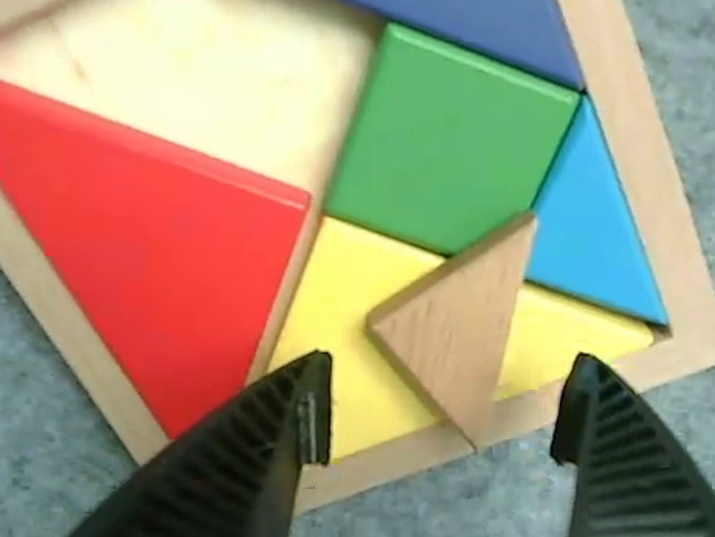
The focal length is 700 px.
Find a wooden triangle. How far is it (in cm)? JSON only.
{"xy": [458, 325], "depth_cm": 12.4}
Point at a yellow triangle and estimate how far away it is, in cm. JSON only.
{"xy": [334, 318], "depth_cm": 13.3}
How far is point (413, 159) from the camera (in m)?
0.122
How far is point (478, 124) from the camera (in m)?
0.120
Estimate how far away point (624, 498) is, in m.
0.088
